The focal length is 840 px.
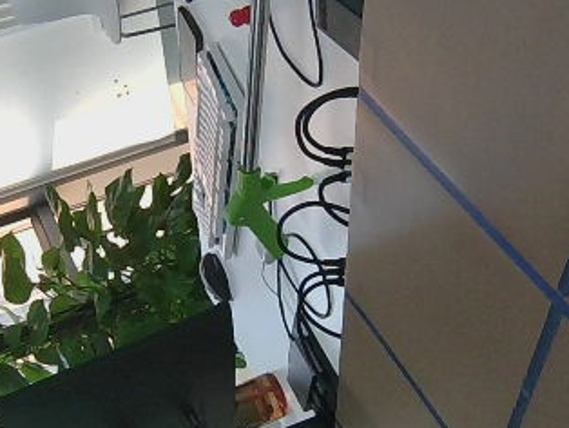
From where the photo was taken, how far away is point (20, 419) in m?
0.98

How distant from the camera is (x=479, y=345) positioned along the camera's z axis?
0.62 meters

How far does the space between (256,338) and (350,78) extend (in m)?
0.79

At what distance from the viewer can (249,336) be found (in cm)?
157.9

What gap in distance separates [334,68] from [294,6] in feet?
0.31

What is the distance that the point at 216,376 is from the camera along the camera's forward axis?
1.12 m

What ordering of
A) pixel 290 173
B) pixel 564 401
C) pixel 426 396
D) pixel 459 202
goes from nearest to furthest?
pixel 564 401 → pixel 459 202 → pixel 426 396 → pixel 290 173

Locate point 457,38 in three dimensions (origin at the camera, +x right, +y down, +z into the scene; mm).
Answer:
(103, -104, 525)

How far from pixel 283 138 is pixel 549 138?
636mm

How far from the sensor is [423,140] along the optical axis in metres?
0.60

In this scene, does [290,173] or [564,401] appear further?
[290,173]

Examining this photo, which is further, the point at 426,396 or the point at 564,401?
the point at 426,396

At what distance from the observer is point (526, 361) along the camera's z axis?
1.872 ft

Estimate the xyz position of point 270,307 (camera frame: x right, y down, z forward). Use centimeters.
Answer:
(-2.2, 15.3, 137.4)

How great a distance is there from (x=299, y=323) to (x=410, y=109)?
656 millimetres

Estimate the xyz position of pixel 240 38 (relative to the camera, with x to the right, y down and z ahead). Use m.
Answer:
(-0.058, -0.223, 1.094)

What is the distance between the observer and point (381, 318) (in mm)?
776

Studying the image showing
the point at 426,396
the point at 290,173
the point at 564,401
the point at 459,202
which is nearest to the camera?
the point at 564,401

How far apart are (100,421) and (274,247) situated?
0.32 m

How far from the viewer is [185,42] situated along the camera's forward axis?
1.32 metres

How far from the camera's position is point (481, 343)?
2.035 ft

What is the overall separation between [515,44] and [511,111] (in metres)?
0.04

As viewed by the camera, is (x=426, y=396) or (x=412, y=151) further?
(x=426, y=396)
